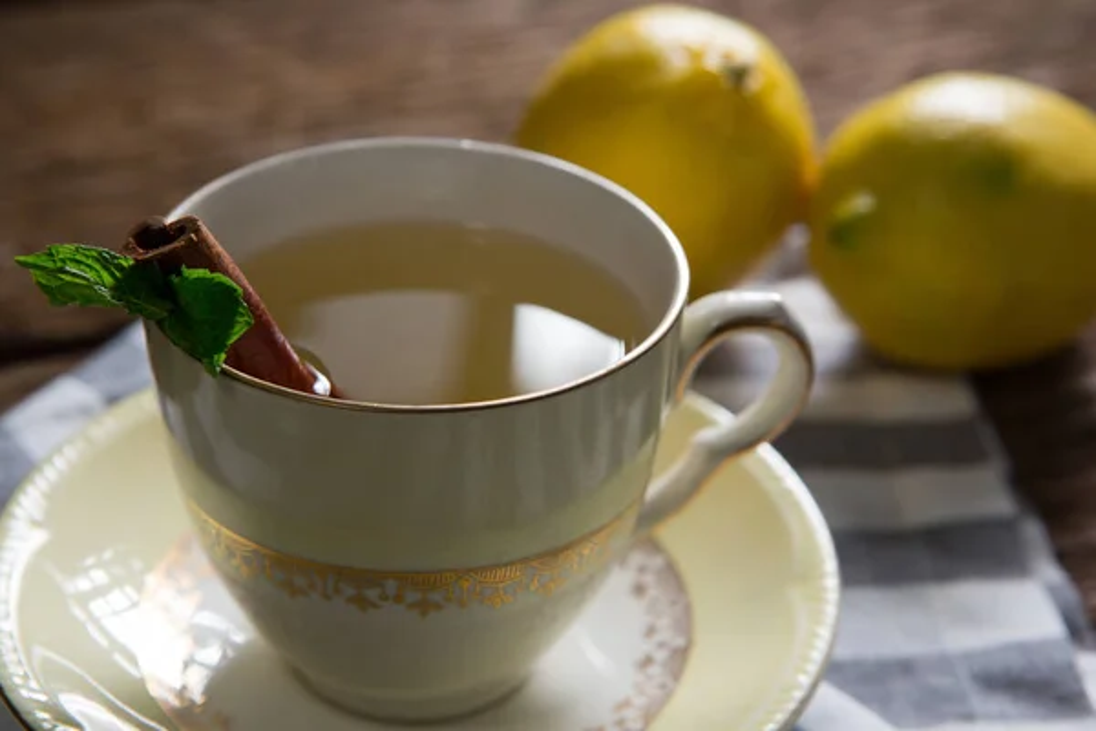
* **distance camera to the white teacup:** 340 millimeters
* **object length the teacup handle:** 47 millimeters
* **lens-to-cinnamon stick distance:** 342 millimeters
